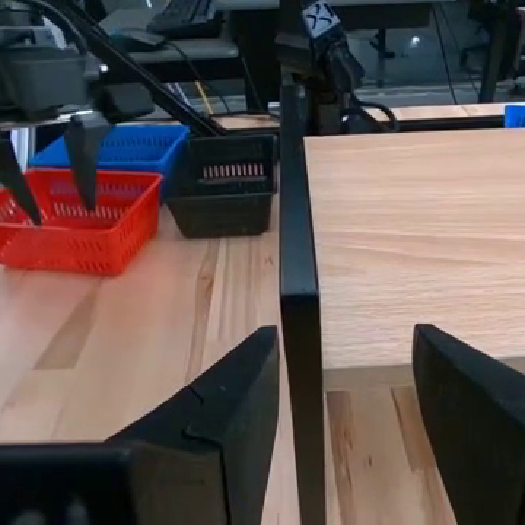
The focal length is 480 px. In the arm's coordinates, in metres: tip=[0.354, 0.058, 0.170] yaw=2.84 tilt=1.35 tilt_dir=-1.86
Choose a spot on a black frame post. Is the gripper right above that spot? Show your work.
Black frame post: at (298, 292)
Where the gripper would land: (352, 446)
Gap right in the image ≈ -0.014 m
Gap up in the image ≈ 0.025 m
Image right, in the arm's axes = (cos(yaw), sin(yaw)) = (cos(2.84), sin(2.84)) = (-0.955, 0.297)
Image up, in the arm's axes = (-sin(yaw), cos(yaw)) = (-0.297, -0.955)
Move = gap right × image right + gap up × image up = -0.014 × (-0.955, 0.297) + 0.025 × (-0.297, -0.955) = (0.006, -0.028) m
New position = tip + move = (0.354, 0.058) + (0.006, -0.028) = (0.360, 0.030) m
Distance to move = √(0.006² + (-0.028)²) = 0.029 m
Lined up (within 0.02 m)? 0.029 ≥ 0.02, so no
